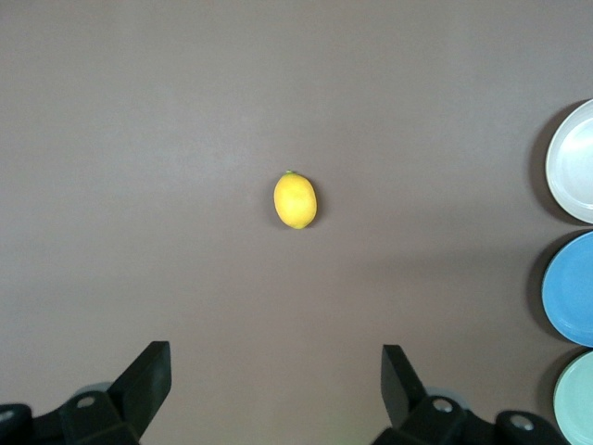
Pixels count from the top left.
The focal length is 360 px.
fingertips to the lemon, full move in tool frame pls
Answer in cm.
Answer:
0.3cm to the right / 6.6cm up / 38.9cm forward
